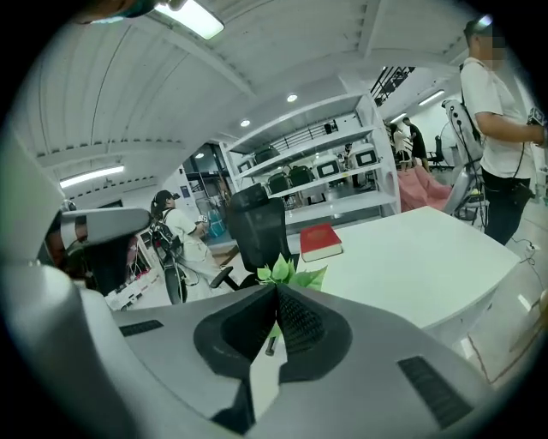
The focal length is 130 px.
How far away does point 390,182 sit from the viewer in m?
1.397

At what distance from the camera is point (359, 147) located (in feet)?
3.887

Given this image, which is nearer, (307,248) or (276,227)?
(307,248)

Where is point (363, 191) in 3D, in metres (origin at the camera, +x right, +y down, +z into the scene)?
(2.545, -0.858, 3.296)

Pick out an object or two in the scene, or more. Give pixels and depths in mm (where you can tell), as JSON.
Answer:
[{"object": "plant", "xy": [290, 274], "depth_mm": 284}, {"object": "table", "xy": [412, 249]}]

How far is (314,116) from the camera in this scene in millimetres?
1385

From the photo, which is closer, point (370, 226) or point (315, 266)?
point (315, 266)

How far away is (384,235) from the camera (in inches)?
18.78

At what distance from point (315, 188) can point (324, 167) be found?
178.0 centimetres

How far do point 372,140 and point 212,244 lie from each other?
170.71 inches

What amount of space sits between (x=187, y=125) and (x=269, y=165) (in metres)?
1.953

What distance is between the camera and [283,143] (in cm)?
640.7

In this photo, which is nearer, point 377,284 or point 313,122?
point 377,284

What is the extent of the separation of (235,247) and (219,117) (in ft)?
9.324

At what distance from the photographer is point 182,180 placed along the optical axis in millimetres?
4012

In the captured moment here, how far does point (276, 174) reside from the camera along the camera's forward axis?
5.625 ft

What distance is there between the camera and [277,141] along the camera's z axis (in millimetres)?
1900

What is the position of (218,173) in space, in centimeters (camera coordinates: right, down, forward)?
(-279.7, -232.1, 580.6)
